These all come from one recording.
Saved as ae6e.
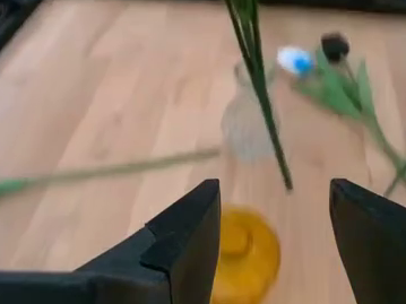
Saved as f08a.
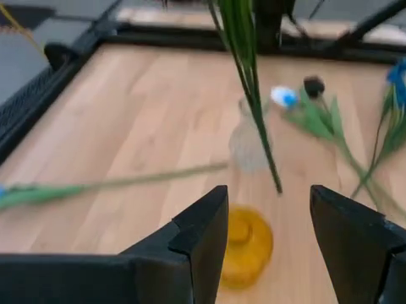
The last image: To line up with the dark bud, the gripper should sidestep right.
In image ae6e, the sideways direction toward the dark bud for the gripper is right.
